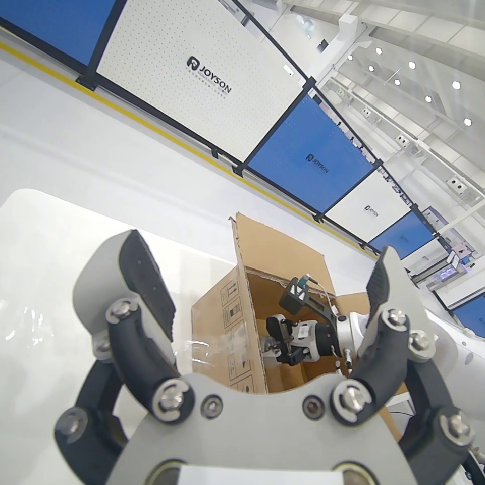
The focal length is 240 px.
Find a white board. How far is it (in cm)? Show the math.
Location: (177, 49)
Edge pixels: (123, 10), (285, 109)
Apparent size = sqrt((285 - 123)**2 + (109 - 10)**2) = 190 px
Physical size ~ 145.0 cm
Distance from the camera = focal length * physical size / apparent size = 240 * 145.0 / 190 = 183.2 cm
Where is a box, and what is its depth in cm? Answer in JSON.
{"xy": [229, 317], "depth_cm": 37.9}
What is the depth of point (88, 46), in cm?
164.0
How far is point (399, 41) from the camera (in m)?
5.36
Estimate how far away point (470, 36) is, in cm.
403.8
